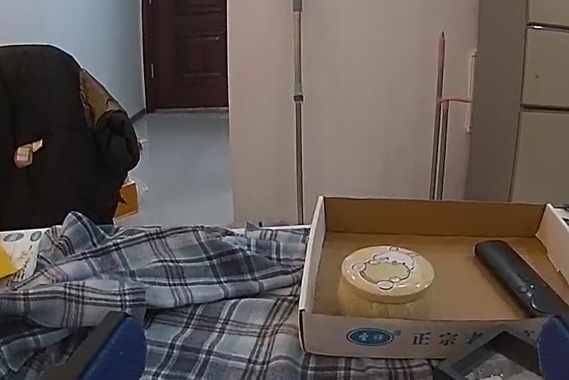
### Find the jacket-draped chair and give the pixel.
(33, 117)

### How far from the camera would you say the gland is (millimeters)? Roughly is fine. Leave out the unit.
Can't see any gland.

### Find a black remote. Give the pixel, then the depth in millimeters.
(512, 274), 396 mm

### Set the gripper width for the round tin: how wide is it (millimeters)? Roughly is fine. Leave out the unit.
66

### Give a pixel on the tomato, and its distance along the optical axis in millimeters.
No tomato in this image.

